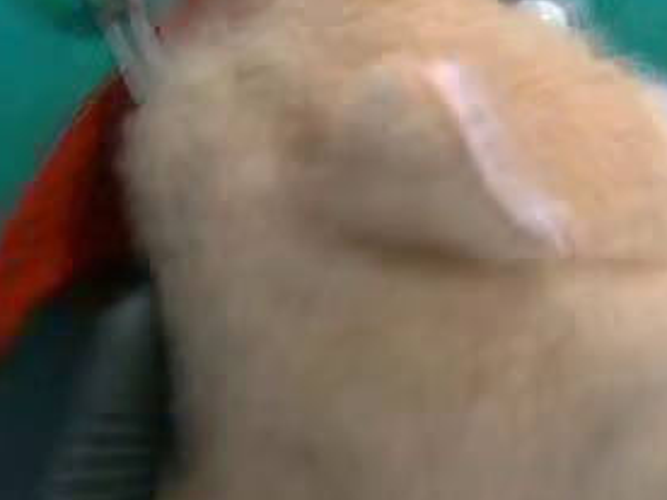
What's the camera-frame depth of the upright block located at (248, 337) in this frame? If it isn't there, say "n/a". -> n/a
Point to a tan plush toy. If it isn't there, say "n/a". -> (433, 414)
